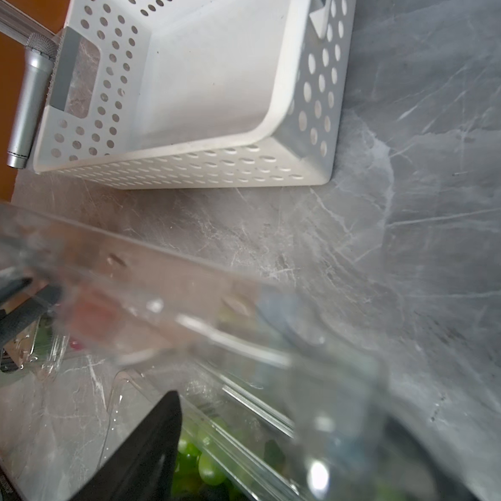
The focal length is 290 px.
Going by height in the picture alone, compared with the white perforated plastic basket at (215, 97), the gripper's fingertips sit lower.
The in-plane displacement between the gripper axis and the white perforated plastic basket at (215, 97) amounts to 58 millimetres left and 82 millimetres up.
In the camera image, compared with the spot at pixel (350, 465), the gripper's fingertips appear higher.
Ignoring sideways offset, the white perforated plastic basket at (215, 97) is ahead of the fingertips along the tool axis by 241 millimetres.
